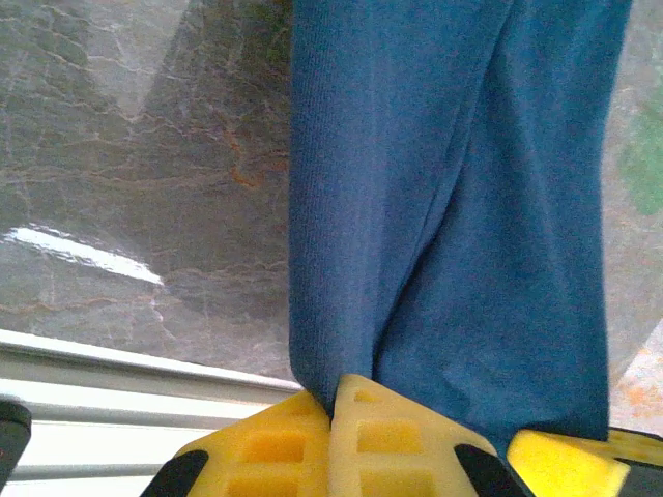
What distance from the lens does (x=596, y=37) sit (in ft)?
0.848

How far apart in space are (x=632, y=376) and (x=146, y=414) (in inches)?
30.66

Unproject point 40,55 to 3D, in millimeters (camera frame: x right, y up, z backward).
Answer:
(-82, 56, -116)

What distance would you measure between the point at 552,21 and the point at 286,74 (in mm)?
179

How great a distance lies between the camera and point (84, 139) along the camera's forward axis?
0.424ft

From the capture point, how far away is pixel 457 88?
0.208 m

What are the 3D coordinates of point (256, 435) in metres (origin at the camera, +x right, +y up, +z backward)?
(-0.012, -0.031, -0.069)

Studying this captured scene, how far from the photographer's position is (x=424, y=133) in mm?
206

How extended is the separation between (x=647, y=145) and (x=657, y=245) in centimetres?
18.9

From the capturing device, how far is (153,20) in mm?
126

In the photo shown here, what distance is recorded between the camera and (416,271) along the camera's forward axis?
0.787 feet

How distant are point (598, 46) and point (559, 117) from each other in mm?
47

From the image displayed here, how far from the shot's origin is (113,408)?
17.4cm

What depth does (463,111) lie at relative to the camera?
0.708ft

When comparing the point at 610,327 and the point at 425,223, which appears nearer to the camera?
the point at 425,223

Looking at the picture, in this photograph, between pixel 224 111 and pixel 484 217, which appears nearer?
pixel 224 111

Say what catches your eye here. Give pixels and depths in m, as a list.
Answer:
- t-shirt [445,207]: 0.235 m

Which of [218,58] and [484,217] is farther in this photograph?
[484,217]
